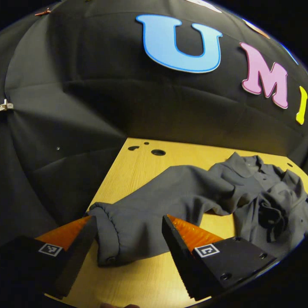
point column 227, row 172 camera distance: 389 mm
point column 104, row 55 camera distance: 336 mm
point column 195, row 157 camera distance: 508 mm
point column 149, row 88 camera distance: 443 mm
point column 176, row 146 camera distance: 581 mm
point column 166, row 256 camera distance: 150 mm
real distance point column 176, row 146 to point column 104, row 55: 500 mm
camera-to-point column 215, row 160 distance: 498 mm
